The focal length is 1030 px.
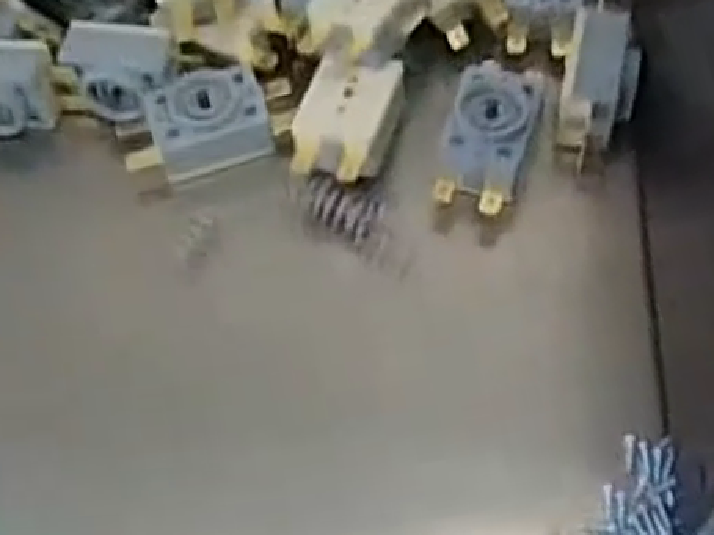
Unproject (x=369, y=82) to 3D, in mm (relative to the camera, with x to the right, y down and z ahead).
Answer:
(4, -58, 322)

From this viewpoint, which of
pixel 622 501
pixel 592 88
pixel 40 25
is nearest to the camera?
pixel 622 501

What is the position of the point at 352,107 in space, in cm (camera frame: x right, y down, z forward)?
(-0.1, -5.0, 31.6)

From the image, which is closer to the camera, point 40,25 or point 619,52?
point 619,52

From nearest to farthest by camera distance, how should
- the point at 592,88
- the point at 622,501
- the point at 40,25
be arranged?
1. the point at 622,501
2. the point at 592,88
3. the point at 40,25

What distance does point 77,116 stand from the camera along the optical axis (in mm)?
357

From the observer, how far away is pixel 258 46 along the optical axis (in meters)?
0.339

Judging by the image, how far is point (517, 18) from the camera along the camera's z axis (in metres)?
0.343

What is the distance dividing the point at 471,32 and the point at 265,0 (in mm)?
71

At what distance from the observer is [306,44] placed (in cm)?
32.3

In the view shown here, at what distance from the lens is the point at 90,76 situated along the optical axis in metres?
0.334

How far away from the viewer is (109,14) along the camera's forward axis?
0.355 m

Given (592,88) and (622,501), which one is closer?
(622,501)

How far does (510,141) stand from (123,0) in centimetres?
14.8

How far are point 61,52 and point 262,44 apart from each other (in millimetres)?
67

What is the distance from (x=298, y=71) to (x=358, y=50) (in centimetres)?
3.4

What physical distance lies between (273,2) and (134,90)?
0.055 meters

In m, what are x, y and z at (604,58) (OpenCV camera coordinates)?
(0.076, -0.064, 0.315)

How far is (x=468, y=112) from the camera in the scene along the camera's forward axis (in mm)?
315

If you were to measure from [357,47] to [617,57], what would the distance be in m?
0.080

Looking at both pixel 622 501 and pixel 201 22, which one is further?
pixel 201 22

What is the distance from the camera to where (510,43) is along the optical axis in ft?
1.143

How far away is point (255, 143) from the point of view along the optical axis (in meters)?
0.330
